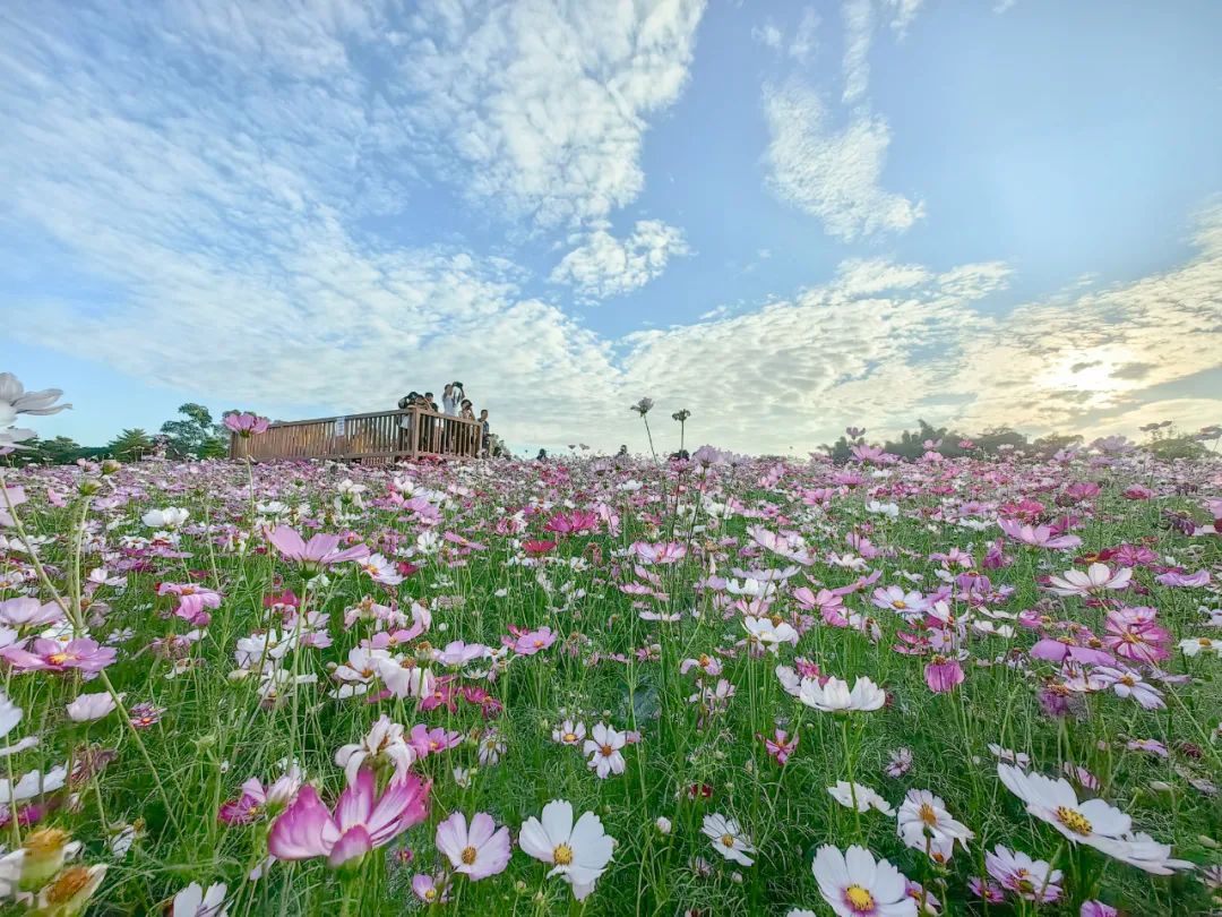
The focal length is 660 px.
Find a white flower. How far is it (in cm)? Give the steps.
Pixel: (1087, 821)
Endpoints: (997, 769), (1188, 867)
Size in the image = sqrt((1188 - 997)^2 + (867 - 769)^2) = 215 px
Real size ≈ 9.0 cm
Depth = focal length * real size / size in the image = 660 * 9.0 / 215 = 27.6 cm
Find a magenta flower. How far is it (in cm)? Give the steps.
Pixel: (349, 821)
Endpoints: (268, 845), (428, 796)
Size in the image = sqrt((428 - 268)^2 + (845 - 796)^2) = 167 px
Real size ≈ 6.2 cm
Depth = focal length * real size / size in the image = 660 * 6.2 / 167 = 24.5 cm
